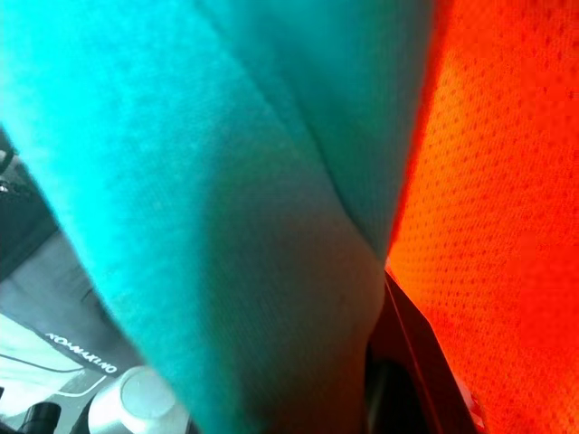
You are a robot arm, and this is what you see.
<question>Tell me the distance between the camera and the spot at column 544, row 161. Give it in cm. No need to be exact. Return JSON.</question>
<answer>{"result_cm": 11}</answer>
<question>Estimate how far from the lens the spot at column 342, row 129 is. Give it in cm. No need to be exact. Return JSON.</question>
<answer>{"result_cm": 6}</answer>
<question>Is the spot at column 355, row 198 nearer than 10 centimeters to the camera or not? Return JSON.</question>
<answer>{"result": true}</answer>
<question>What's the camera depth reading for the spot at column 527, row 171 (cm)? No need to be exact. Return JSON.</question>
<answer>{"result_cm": 11}</answer>
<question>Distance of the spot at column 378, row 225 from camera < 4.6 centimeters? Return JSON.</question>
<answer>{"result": false}</answer>
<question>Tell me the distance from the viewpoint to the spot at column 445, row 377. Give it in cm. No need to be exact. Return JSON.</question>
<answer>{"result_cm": 6}</answer>
